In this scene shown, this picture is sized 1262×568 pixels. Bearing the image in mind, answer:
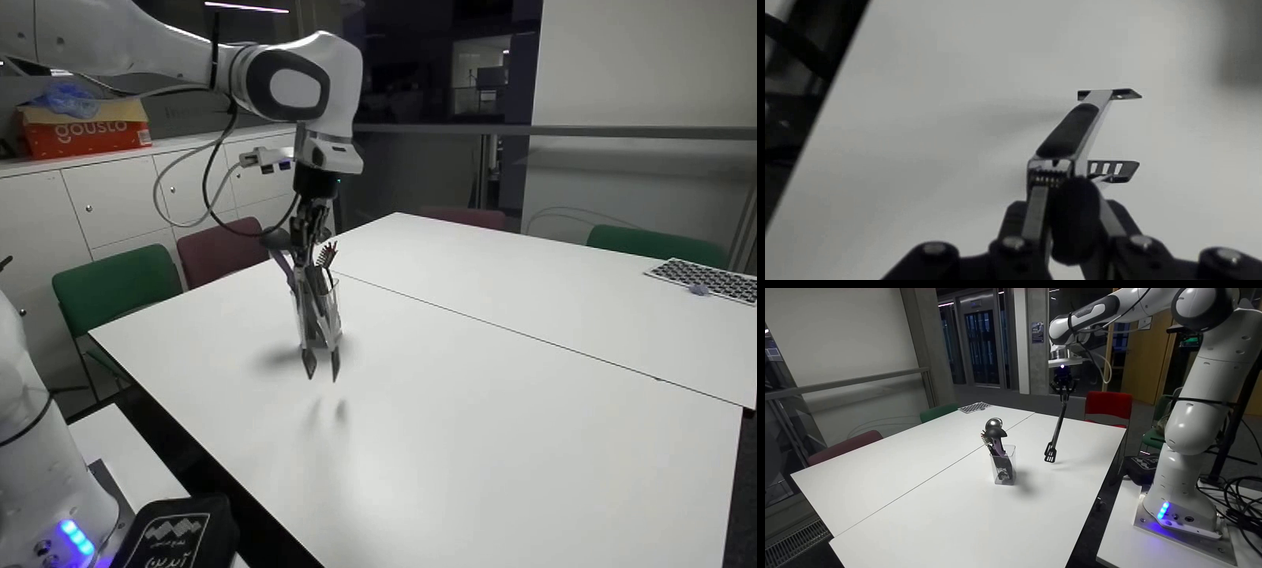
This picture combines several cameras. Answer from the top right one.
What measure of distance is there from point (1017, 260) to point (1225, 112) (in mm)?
450

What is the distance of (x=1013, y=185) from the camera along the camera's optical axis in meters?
0.522

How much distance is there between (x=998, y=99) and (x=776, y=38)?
0.228 m

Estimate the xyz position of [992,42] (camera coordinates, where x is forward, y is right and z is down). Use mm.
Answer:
(515, -22, -97)

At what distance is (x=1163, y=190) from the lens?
0.522 m

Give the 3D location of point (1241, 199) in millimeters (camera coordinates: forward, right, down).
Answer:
(522, 222, 59)

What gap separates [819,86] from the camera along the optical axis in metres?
0.539

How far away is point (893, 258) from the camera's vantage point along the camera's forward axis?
0.528m

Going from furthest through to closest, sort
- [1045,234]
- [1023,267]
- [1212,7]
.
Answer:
[1212,7], [1045,234], [1023,267]

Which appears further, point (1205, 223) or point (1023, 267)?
point (1205, 223)

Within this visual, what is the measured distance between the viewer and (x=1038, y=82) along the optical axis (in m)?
0.517

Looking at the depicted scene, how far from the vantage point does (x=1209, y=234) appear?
52.4 centimetres

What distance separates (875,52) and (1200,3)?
1.051ft

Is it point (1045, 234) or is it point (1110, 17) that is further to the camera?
point (1110, 17)

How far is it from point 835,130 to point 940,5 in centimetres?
16.7

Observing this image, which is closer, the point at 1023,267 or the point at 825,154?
the point at 1023,267

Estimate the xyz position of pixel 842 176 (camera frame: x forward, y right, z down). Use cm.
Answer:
(52.2, -18.1, 3.8)

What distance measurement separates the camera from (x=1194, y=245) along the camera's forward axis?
1.720 feet

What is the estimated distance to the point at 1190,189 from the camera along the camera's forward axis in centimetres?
52.2

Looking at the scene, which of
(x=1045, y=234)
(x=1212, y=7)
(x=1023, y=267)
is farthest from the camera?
(x=1212, y=7)

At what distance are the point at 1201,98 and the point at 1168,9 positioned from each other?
91 millimetres

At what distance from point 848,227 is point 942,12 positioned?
0.244 meters

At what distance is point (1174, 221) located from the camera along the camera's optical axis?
1.717 ft
